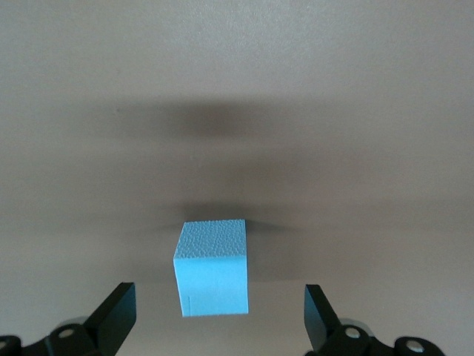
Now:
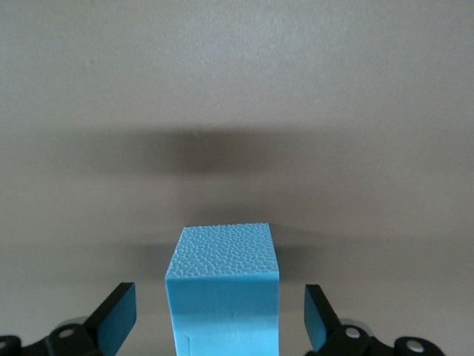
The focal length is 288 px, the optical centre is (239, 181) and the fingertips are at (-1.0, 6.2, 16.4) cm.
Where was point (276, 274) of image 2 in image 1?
[244, 257]
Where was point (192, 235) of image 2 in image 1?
[190, 228]
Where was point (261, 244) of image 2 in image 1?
[237, 235]
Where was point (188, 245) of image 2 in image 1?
[188, 236]
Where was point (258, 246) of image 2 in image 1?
[235, 237]
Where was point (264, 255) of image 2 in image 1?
[238, 244]
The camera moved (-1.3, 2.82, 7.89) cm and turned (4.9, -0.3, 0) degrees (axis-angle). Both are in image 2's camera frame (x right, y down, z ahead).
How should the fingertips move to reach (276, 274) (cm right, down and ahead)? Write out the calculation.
In image 1: (244, 257)
Lens distortion: small
Corrected for the turn = (244, 257) rotated by (-4.9, 0.3, 0) degrees = (246, 284)
Parallax in x = 246 - 276 = -30 px
Pixels from centre = 246 - 239 = 7 px
Depth = (focal length * move right - pixels from centre * move ahead) / parallax = (288 * (-1.3) - 7 * 7.89) / (-30) = (-374.4 - 55.23) / (-30) = -429.63 / (-30) = 14.3 cm
Right of the camera = (x - centre x) * depth / focal length = (276 - 239) * 14.3 / 288 = 1.8 cm
Down from the camera = (y - centre y) * depth / focal length = (274 - 181) * 14.3 / 288 = 4.6 cm
From the fingertips = (right, down, depth) - fingertips = (1.8, 4.6, 14.3) - (-1.0, 6.2, 16.4) = (2.8, -1.6, -2.1) cm
Would the fingertips close on that exact spot? maybe
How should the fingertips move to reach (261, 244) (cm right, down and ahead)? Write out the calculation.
In image 1: (237, 235)
Lens distortion: small, but the point shifts too little to triangulate reliably
Depth ~ 17.4 cm
Right of the camera = (x - centre x) * depth / focal length = (261 - 239) * 17.4 / 288 = 1.3 cm
Down from the camera = (y - centre y) * depth / focal length = (244 - 181) * 17.4 / 288 = 3.8 cm
From the fingertips = (right, down, depth) - fingertips = (1.3, 3.8, 17.4) - (-1.0, 6.2, 16.4) = (2.3, -2.4, 1.0) cm
Would the fingertips close on that exact spot? no
